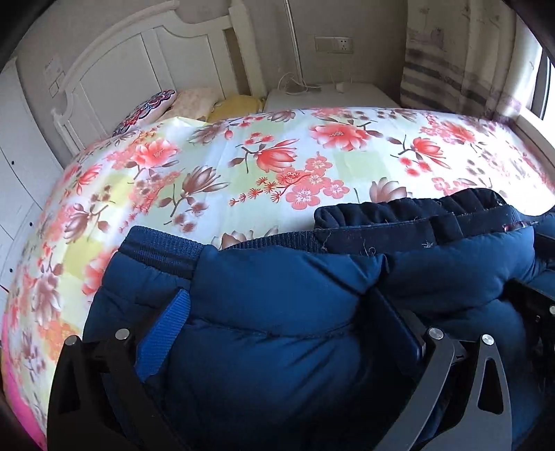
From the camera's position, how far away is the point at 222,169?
0.246 meters

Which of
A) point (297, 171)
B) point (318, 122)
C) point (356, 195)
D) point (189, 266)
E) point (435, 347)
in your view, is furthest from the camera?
point (318, 122)

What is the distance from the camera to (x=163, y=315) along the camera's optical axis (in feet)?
0.257

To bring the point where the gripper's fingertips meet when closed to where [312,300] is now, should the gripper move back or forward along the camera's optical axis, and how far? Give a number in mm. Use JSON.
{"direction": "back", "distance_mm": 31}

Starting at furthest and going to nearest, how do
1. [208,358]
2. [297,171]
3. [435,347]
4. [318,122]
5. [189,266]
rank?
[318,122]
[297,171]
[189,266]
[208,358]
[435,347]

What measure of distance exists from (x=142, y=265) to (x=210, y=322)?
0.192 feet

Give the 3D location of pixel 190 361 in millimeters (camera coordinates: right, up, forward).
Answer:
(-45, -67, 87)

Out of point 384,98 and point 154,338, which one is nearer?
point 154,338

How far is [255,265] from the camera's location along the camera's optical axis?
0.109 meters

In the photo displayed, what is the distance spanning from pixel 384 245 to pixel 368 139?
183 millimetres

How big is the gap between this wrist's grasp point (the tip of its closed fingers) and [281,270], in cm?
2.9

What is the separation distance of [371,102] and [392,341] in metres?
0.823

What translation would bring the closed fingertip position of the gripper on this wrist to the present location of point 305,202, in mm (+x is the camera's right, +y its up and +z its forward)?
(24, 59, 61)

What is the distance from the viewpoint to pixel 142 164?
27.7 centimetres

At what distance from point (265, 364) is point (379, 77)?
116.3cm

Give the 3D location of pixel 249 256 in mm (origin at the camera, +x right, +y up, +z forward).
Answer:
(-15, -15, 112)

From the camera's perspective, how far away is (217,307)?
10.3cm

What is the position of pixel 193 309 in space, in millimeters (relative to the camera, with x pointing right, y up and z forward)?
(-47, -44, 105)

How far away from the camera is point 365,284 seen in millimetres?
100

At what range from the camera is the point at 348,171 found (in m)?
0.207

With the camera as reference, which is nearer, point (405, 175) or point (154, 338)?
point (154, 338)

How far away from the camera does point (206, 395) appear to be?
76 mm

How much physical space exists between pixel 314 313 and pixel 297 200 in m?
0.117

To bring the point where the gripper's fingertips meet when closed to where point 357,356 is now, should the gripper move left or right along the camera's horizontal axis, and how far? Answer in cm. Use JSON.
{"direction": "right", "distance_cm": 4.0}

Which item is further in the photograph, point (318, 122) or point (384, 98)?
point (384, 98)

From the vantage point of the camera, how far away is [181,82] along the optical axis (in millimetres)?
796

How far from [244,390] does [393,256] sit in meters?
0.102
